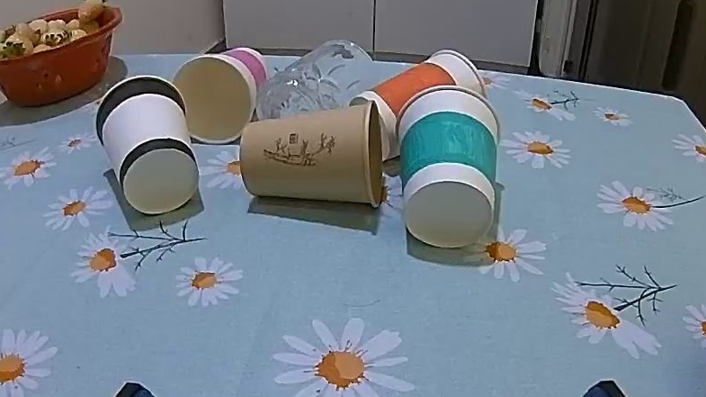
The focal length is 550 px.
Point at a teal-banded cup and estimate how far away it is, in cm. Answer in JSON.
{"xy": [449, 129], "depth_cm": 33.8}
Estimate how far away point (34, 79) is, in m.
0.494
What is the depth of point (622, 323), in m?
0.291
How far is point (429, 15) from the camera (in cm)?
162.9
